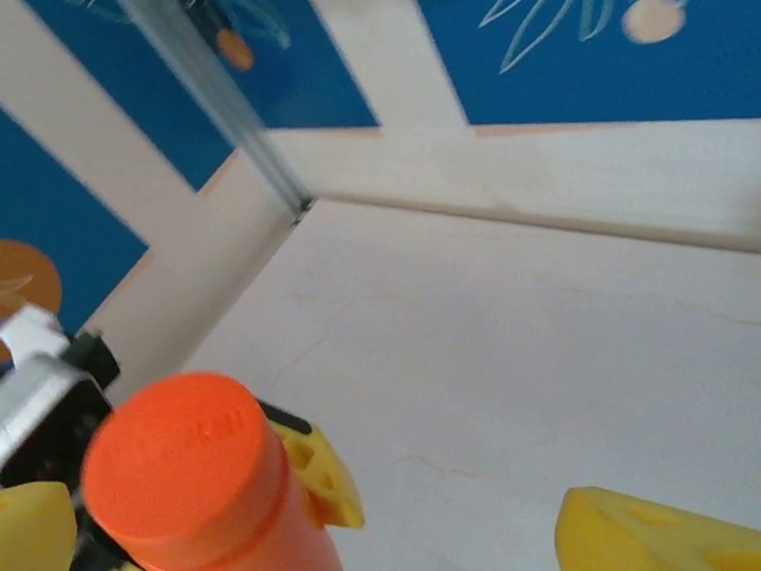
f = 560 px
Compute the distance along the gripper's forward axis from the finger tips to the orange cylindrical bottle at (189, 481). Tell me briefly.
The orange cylindrical bottle at (189, 481) is 3.4 centimeters ahead.
Relative to the hand, does the orange cylindrical bottle at (189, 481) fall on the left or right? Tell me briefly.
Pretty sure it's left.
